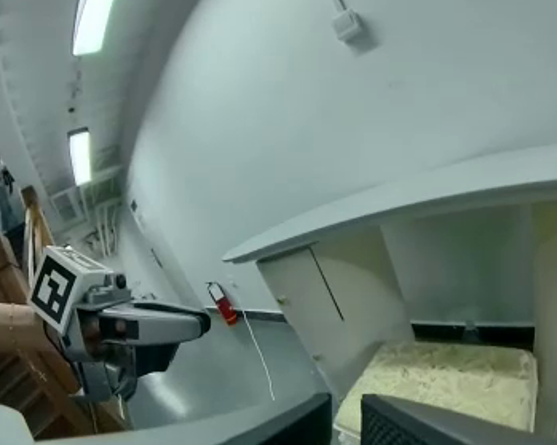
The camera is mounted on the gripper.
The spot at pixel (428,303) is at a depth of 824 millimeters.
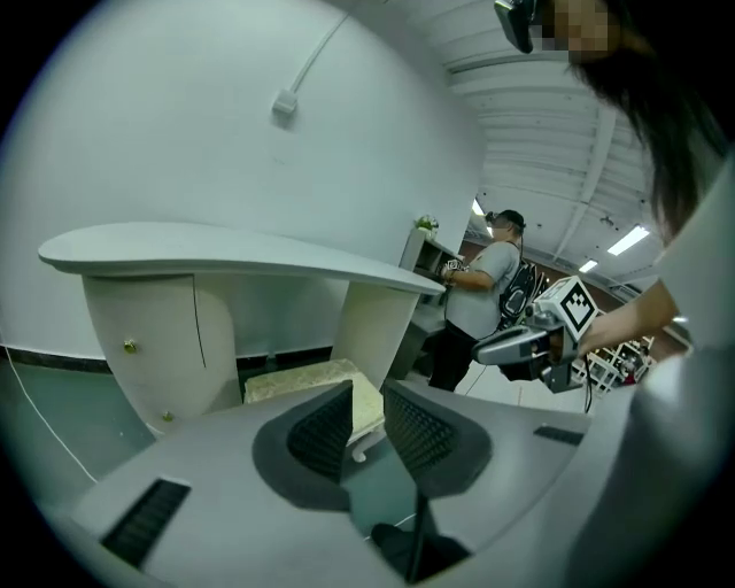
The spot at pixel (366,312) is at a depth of 617 millimeters.
